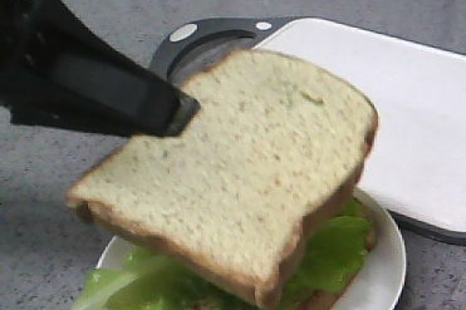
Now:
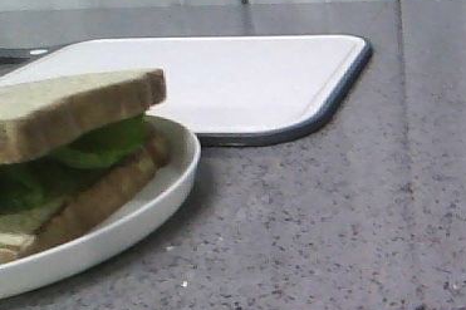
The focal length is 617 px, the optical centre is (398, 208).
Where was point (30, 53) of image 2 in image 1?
[256, 26]
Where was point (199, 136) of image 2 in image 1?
[400, 221]
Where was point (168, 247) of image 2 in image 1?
out of view
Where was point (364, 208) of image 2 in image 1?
out of view
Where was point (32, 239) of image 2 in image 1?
out of view
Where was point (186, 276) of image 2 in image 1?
out of view
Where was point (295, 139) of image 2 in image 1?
out of view
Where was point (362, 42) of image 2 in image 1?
out of view
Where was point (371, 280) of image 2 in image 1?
out of view
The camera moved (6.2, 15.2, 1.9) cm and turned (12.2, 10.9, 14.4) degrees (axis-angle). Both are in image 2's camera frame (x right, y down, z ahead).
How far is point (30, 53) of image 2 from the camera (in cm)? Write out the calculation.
Same point in image 1: (256, 26)
Lens distortion: too large to triangulate
Depth: about 59.7 cm
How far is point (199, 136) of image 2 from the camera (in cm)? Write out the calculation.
Same point in image 1: (400, 221)
Lens distortion: small
Corrected for the turn = (400, 221) rotated by (-12.2, -10.9, -14.4) degrees = (301, 370)
Shift in y = 370 - 136 = 234 px
Pixels from centre = 370 - 208 = 162 px
Depth = (focal length * move down - pixels from centre * move ahead) / shift = (617 * 15.2 - 162 * 1.9) / 234 = (9378.4 - 307.8) / 234 = 9070.6 / 234 = 38.8 cm
